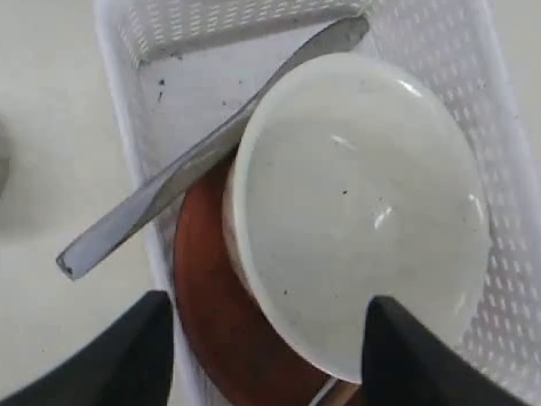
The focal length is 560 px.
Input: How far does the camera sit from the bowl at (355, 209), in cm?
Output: About 27.2 cm.
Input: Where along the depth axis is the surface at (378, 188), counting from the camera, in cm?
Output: Somewhere near 27.3 cm.
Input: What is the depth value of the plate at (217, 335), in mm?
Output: Around 228 mm.
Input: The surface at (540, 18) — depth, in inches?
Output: I'd estimate 13.0 in.
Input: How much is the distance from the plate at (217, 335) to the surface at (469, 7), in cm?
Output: 16.8 cm
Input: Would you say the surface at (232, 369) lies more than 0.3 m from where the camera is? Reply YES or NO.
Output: NO
